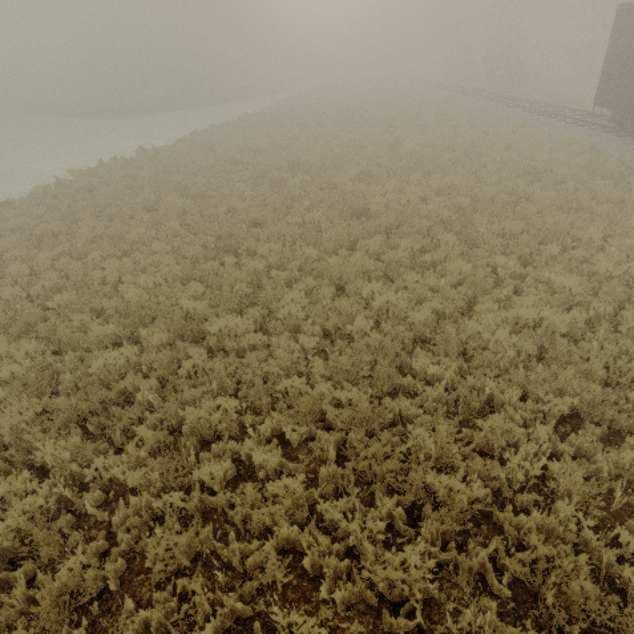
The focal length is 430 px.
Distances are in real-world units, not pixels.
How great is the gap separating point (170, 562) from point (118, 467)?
182 centimetres

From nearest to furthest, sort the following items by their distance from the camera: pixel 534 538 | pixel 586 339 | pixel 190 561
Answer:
pixel 534 538 → pixel 190 561 → pixel 586 339

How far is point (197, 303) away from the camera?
879 centimetres

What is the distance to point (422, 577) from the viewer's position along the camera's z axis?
447 centimetres

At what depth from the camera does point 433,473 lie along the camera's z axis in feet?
16.6

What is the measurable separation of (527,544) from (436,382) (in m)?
2.84

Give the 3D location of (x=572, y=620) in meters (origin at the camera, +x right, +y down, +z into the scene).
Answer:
(2.42, 2.88, 4.08)

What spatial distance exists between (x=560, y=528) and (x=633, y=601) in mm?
816

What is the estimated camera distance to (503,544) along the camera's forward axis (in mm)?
4763

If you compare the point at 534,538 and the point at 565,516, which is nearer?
the point at 534,538

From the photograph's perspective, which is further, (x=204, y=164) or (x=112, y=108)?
(x=112, y=108)

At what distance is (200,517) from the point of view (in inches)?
201

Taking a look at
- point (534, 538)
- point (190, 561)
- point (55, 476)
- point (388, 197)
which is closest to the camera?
point (534, 538)

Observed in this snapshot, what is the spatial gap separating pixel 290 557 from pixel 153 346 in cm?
498

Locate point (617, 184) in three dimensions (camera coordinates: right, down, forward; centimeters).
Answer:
(945, -419, 1341)

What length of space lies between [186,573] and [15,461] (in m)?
3.35

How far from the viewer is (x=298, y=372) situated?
24.4ft

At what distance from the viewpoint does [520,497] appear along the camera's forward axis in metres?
5.07

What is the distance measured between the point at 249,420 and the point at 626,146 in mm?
19583

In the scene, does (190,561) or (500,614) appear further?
(190,561)
